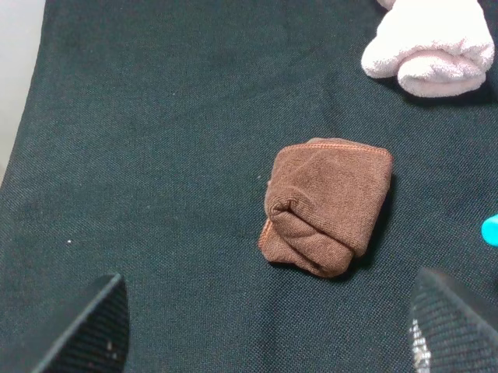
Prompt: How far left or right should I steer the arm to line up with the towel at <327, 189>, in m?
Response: Right by 0.056 meters.

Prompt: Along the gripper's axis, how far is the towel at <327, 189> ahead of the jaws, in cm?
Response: 23.5 centimeters.

